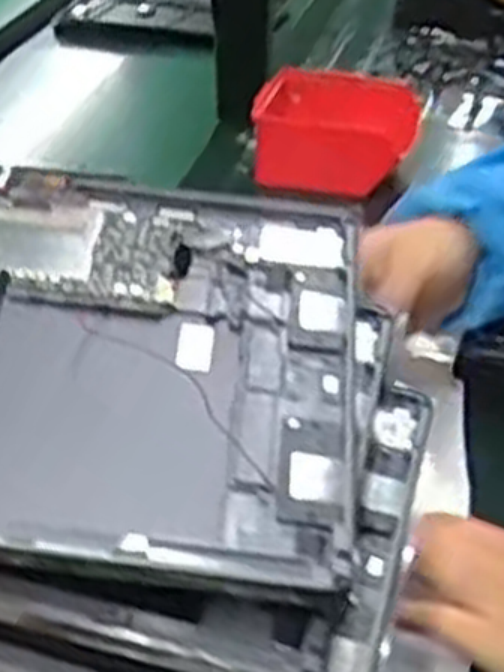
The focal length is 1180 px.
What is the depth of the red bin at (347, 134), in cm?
102.4
